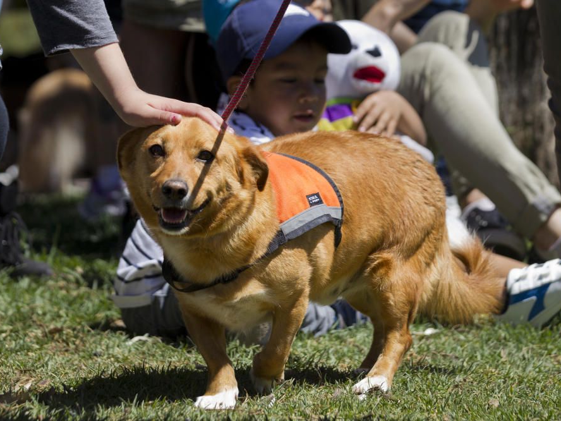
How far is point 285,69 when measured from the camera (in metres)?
6.95

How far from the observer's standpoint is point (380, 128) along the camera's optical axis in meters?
7.88

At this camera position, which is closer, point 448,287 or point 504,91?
point 448,287

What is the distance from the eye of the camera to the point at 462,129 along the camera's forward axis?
885 centimetres

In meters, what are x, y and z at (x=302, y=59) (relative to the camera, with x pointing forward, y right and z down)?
(6.98, 0.10, -0.65)

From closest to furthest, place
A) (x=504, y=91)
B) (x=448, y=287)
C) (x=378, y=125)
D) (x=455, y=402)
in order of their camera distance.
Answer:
1. (x=455, y=402)
2. (x=448, y=287)
3. (x=378, y=125)
4. (x=504, y=91)

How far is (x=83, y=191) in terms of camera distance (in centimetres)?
1682

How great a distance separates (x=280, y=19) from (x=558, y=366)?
7.55 feet

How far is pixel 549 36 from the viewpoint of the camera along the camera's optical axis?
4161 mm

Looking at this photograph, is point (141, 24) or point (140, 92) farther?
point (141, 24)

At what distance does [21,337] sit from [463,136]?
3171 millimetres

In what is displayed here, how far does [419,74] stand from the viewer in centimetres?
924

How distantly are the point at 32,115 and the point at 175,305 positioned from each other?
10.7 metres

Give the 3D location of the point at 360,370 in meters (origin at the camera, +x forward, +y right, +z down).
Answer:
(5.80, 0.29, 0.57)

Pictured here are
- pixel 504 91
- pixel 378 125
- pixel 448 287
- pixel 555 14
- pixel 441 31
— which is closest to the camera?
pixel 555 14

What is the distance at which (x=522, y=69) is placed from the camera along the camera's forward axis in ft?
42.0

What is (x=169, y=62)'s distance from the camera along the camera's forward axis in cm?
900

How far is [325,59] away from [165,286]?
126cm

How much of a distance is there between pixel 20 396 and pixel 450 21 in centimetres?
556

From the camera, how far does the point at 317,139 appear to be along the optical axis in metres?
5.75

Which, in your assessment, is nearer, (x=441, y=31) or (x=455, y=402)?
(x=455, y=402)

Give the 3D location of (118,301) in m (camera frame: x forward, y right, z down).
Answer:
(6.72, -0.67, 0.38)

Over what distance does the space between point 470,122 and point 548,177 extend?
413 centimetres
